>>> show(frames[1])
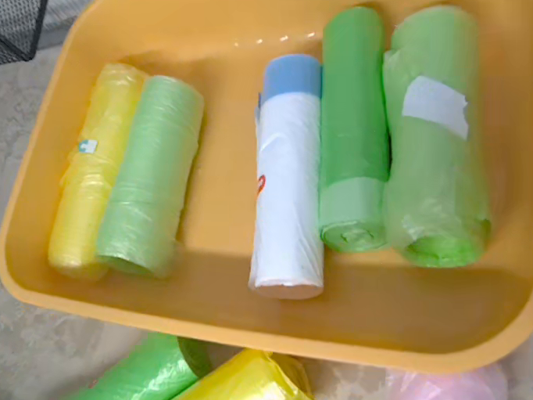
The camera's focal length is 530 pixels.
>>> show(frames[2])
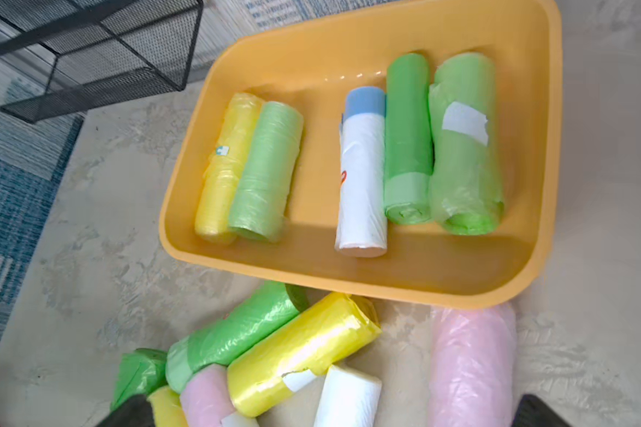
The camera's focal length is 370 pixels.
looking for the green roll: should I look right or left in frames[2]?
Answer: right
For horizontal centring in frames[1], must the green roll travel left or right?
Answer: left
